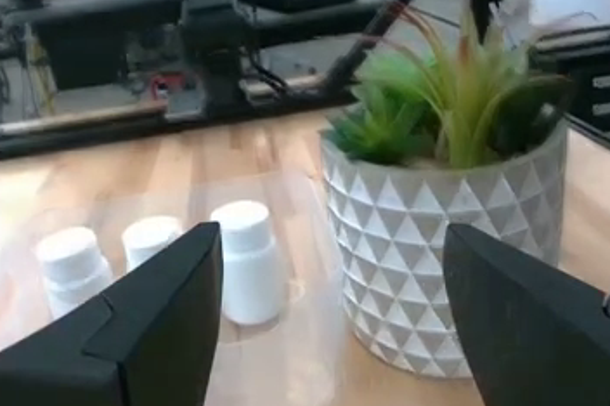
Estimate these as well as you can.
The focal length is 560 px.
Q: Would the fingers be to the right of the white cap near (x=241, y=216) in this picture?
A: Yes
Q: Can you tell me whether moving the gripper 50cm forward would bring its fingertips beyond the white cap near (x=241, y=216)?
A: Yes
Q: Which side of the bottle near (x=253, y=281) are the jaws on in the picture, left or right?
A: Right
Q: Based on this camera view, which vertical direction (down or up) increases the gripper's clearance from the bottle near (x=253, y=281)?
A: Up
